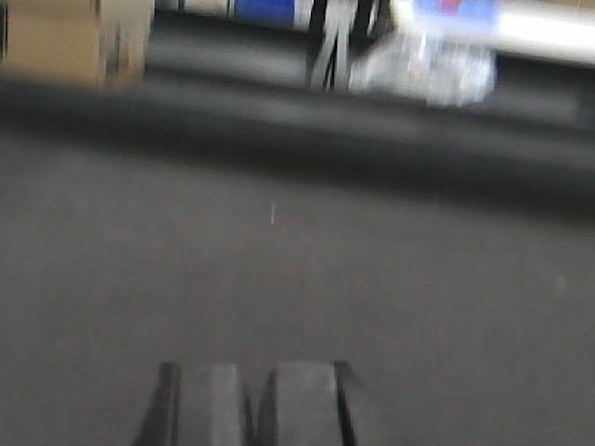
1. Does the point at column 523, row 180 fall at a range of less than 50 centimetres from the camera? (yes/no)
No.
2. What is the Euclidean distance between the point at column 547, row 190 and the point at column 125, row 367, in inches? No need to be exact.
Close to 22 inches.
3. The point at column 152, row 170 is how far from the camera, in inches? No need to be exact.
It's roughly 33 inches from the lens.
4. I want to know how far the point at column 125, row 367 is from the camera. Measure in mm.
It's roughly 548 millimetres from the lens.
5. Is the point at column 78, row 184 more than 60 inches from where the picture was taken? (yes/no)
No.
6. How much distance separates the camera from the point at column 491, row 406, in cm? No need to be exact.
About 57 centimetres.
